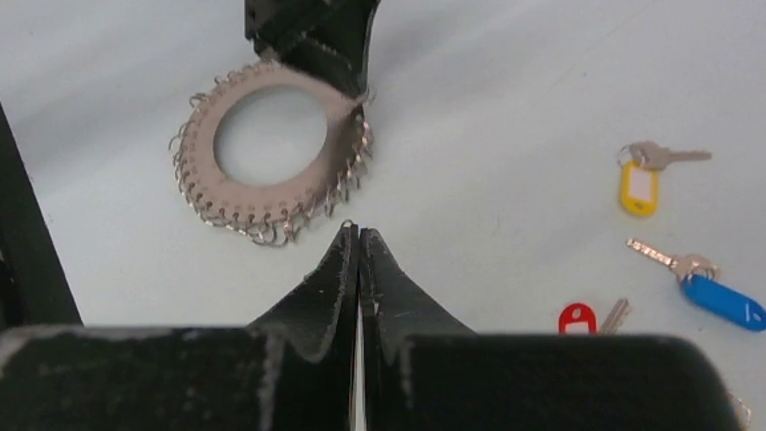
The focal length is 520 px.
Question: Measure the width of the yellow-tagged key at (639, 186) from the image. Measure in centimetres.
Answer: approximately 2.4 centimetres

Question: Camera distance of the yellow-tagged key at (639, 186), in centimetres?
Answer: approximately 34.0 centimetres

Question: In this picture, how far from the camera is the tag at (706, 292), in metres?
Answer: approximately 0.294 metres

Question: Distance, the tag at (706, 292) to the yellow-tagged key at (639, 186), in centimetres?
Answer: approximately 7.7 centimetres

